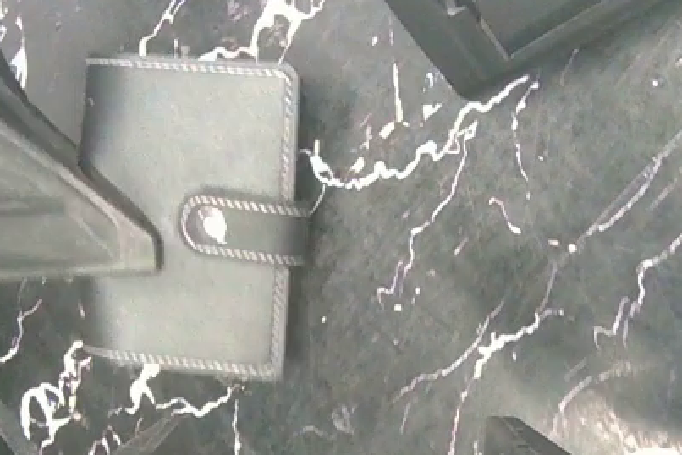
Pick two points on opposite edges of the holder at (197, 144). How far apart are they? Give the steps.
Real size ≈ 10.3 cm
Edge pixels: (194, 60), (194, 374)
Size in pixels = 374 − 60 = 314 px
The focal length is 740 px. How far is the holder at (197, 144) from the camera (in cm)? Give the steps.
Distance from the camera = focal length × real size ÷ size in pixels = 740 × 10.3 ÷ 314 = 24.3 cm
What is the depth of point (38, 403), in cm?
34.7
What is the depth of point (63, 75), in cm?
30.4
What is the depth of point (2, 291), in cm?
34.7
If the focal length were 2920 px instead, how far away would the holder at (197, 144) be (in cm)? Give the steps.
Distance from the camera = focal length × real size ÷ size in pixels = 2920 × 10.3 ÷ 314 = 95.8 cm
